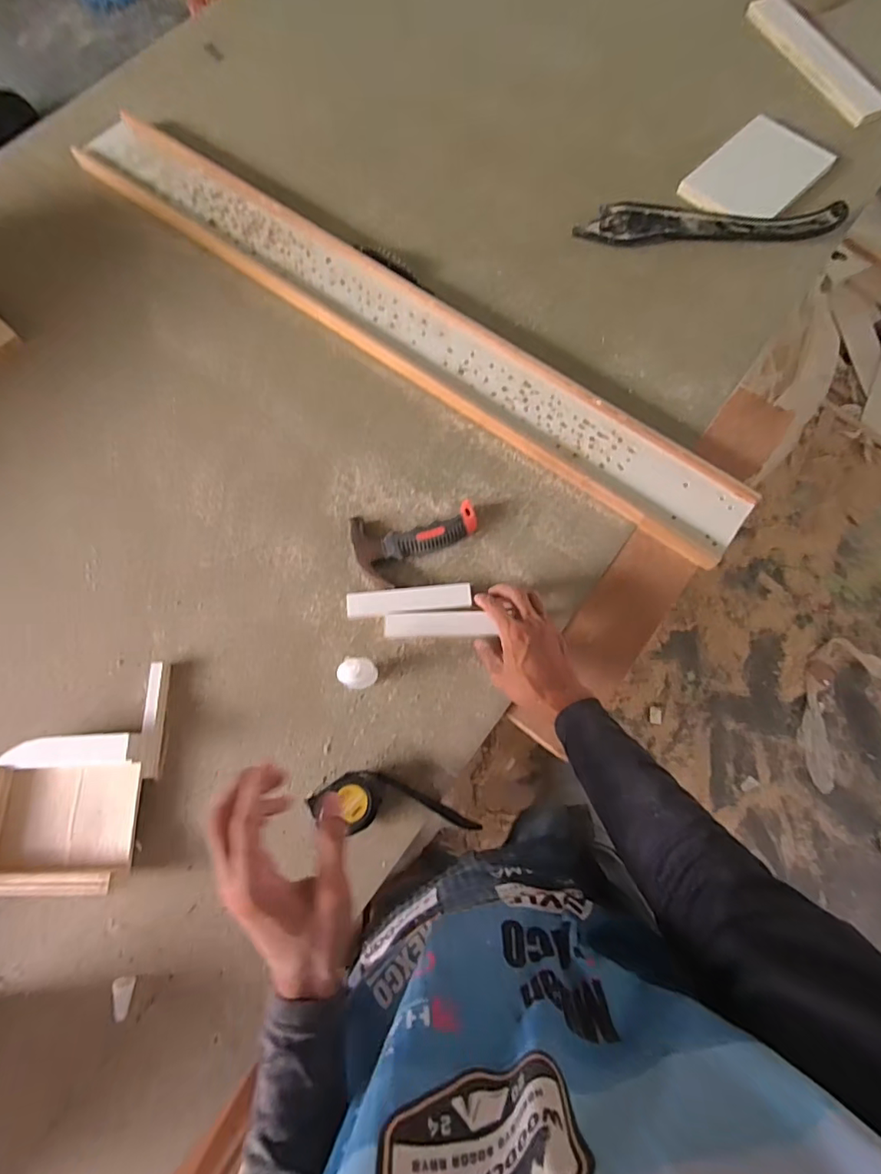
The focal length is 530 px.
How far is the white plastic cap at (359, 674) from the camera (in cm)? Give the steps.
Edges: (335, 674), (378, 674)
Actual size ~ 4.8 cm
Size in pixels = 378 - 335 = 43 px
Depth = focal length * actual size / size in pixels = 530 * 4.8 / 43 = 59.2 cm
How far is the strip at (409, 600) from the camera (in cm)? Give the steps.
Edges: (346, 607), (472, 594)
Actual size ~ 15.3 cm
Size in pixels = sqrt((472 - 346)**2 + (607 - 594)**2) = 127 px
Depth = focal length * actual size / size in pixels = 530 * 15.3 / 127 = 63.9 cm
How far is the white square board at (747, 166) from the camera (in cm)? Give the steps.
Edges: (677, 195), (837, 157)
Actual size ~ 26.4 cm
Size in pixels = sqrt((837 - 677)**2 + (195 - 157)**2) = 164 px
Depth = focal length * actual size / size in pixels = 530 * 26.4 / 164 = 85.3 cm
